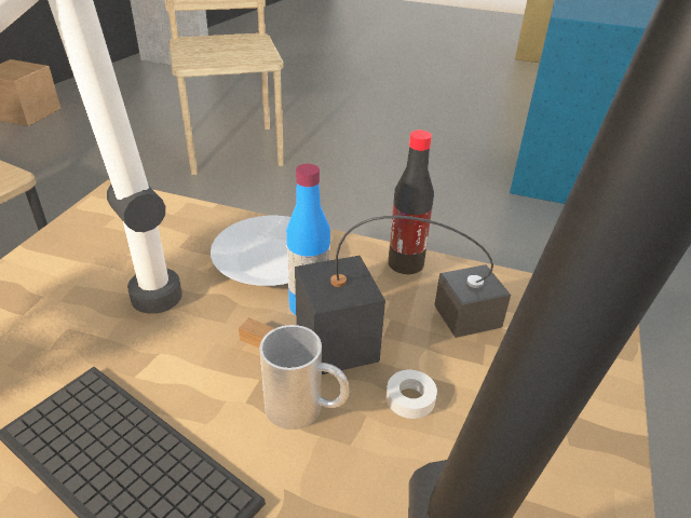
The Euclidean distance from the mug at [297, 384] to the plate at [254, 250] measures 0.371 m.
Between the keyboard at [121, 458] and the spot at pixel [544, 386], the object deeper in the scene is the keyboard at [121, 458].
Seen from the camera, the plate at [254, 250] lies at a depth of 0.982 m.
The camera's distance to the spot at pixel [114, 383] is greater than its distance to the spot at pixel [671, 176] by 0.503 m.
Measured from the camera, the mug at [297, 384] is 0.660 m away.
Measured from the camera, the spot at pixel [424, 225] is 0.900 m away.
